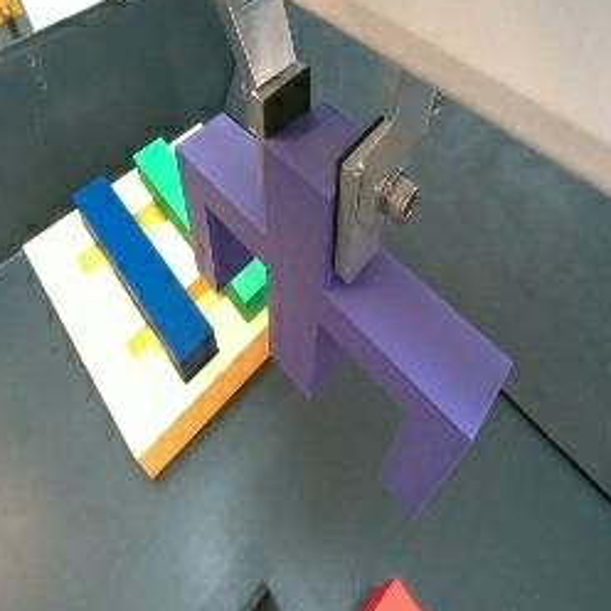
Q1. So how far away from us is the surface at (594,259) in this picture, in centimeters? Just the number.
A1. 36.2

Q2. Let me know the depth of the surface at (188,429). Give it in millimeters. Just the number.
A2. 357

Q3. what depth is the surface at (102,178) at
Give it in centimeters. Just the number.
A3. 40.3

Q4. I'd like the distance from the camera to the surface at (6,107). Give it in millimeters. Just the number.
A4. 399

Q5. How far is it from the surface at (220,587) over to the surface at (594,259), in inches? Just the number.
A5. 15.9

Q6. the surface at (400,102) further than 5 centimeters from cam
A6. Yes

